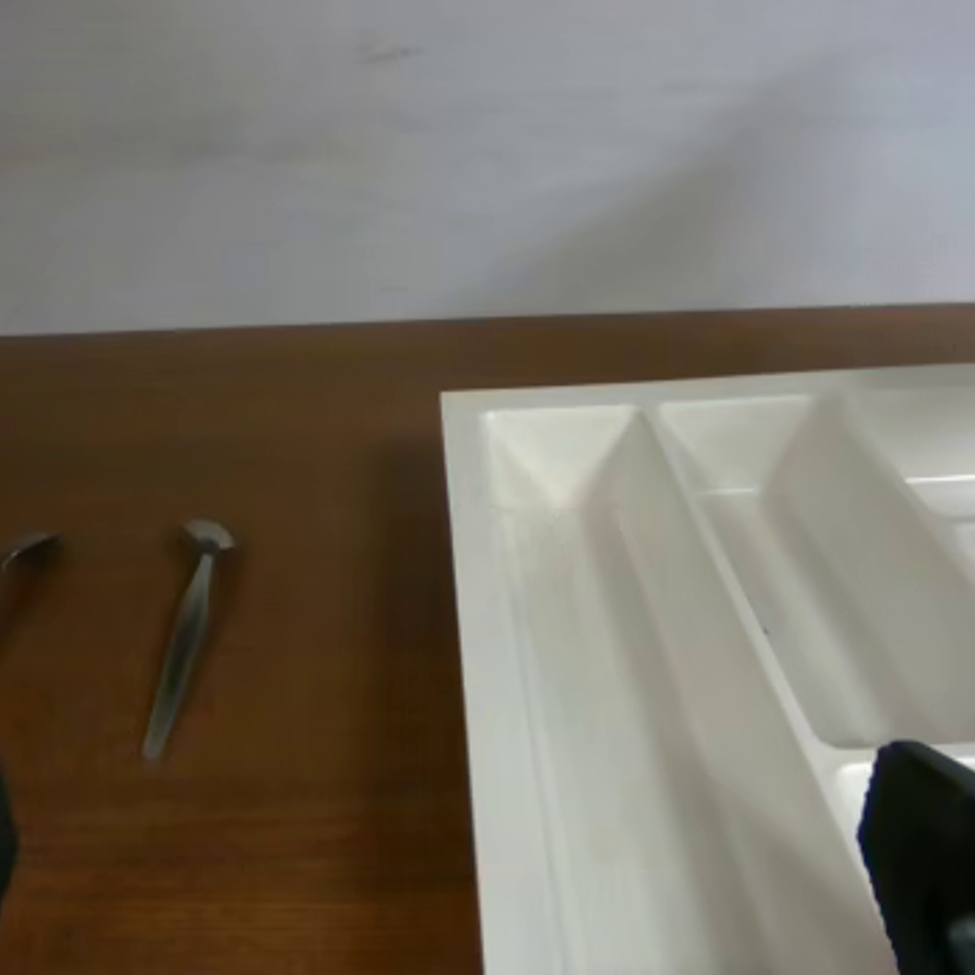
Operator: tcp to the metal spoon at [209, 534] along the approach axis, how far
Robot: 0.29 metres
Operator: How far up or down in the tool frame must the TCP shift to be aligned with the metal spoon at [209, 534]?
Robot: 0.14 metres down
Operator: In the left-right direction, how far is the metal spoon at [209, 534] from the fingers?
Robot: 0.11 metres left
